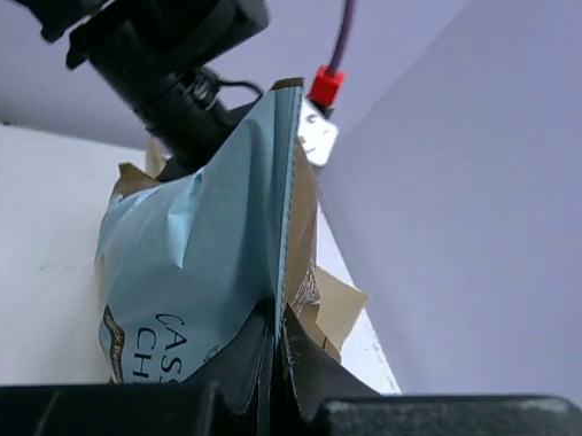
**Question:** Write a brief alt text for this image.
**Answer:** Light blue packet at a dark gripper

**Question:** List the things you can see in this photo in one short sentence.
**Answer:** A light blue packet with brown edges, a black device with a cable, a small white part with a red connector, and dark gripper parts on a pale surface.

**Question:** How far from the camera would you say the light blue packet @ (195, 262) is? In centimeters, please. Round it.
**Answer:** 15 centimeters

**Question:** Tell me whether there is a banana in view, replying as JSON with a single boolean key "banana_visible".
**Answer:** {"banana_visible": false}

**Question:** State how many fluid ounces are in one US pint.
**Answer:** 16 fluid ounces

